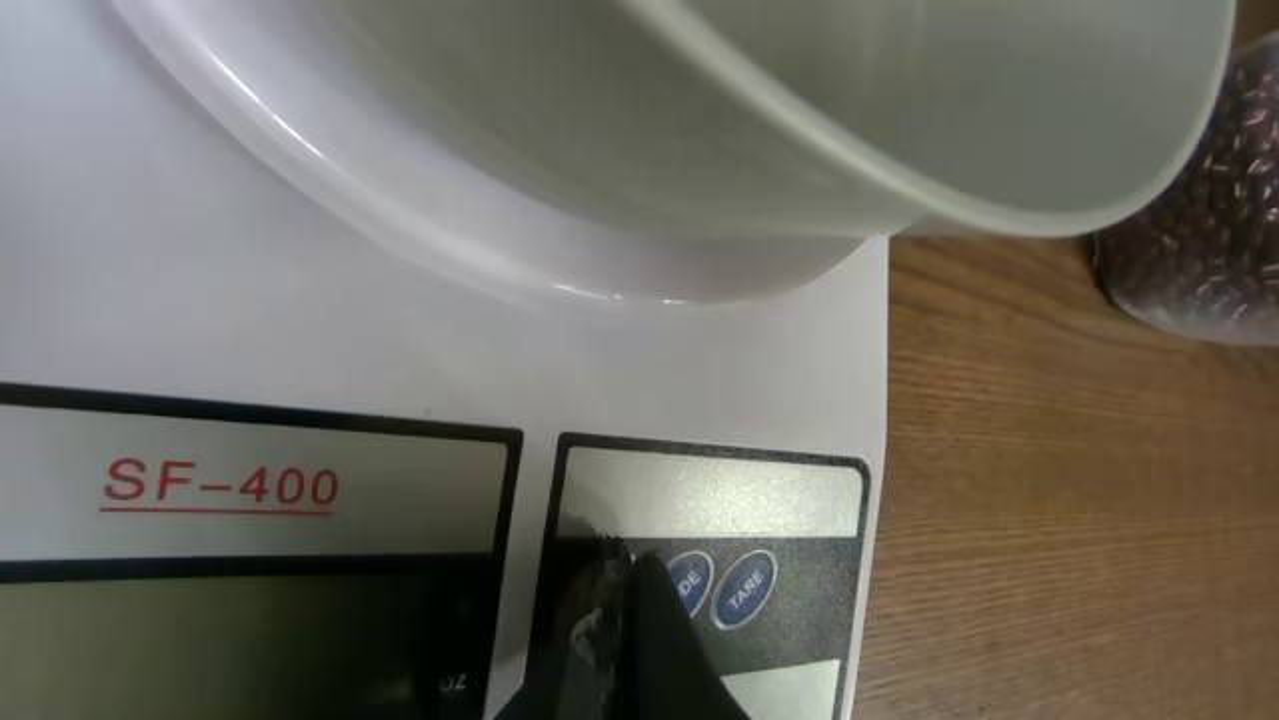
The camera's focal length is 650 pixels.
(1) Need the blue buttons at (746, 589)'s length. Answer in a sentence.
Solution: The span of the blue buttons at (746, 589) along its longest direction is 1.5 cm.
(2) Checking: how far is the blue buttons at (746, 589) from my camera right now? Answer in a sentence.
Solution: The distance from the camera to the blue buttons at (746, 589) comes out to 11.5 cm.
